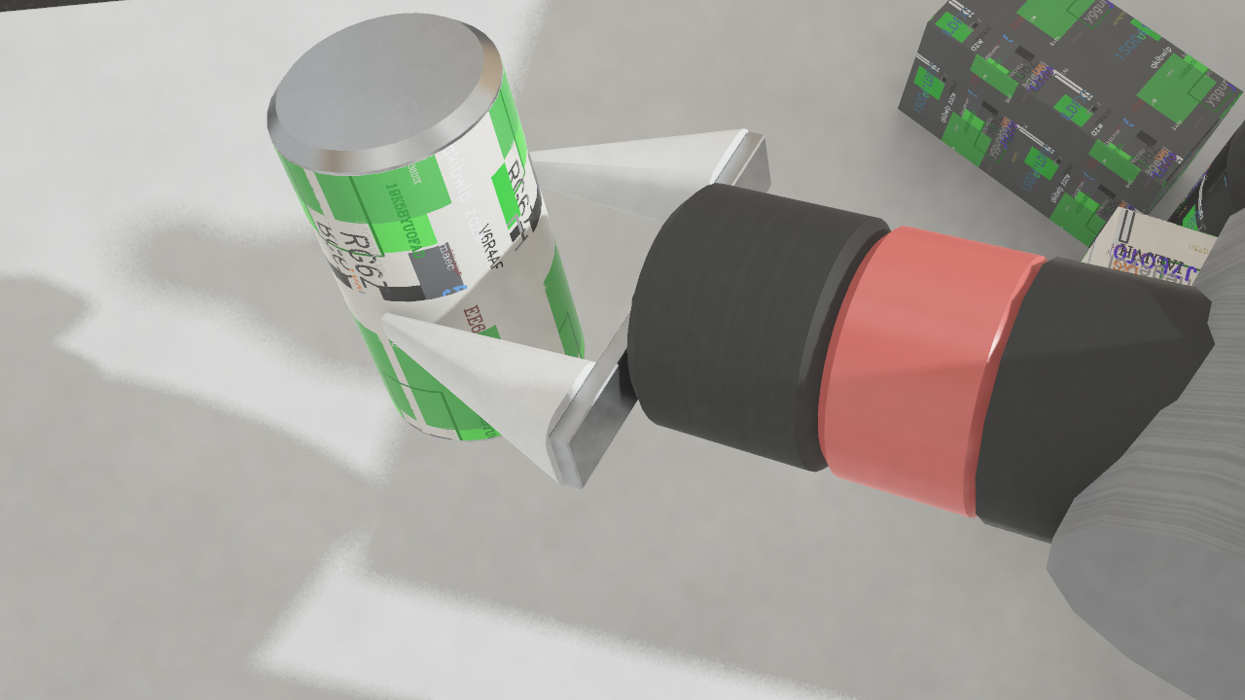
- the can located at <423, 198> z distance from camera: 15.3 inches
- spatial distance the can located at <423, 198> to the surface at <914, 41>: 17.0 inches
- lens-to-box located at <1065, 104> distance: 25.6 inches
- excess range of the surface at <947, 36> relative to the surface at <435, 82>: 10.7 inches
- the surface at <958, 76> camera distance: 26.8 inches
